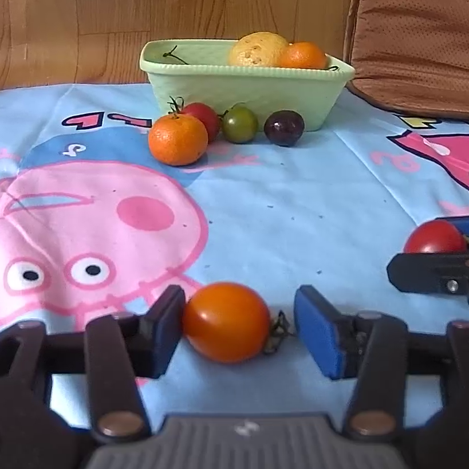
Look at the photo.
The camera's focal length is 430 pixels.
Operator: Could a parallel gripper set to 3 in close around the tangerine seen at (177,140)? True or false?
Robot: True.
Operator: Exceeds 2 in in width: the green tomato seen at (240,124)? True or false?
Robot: False.
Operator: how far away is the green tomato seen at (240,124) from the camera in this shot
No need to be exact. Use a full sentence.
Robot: The range from the camera to the green tomato seen at (240,124) is 12 in.
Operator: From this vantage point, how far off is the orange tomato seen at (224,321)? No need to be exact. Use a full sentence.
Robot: The orange tomato seen at (224,321) appears at a camera distance of 5 in.
